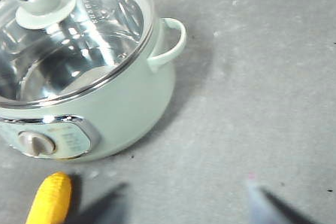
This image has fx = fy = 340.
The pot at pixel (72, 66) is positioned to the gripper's left.
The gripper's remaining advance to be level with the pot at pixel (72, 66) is 15 inches.
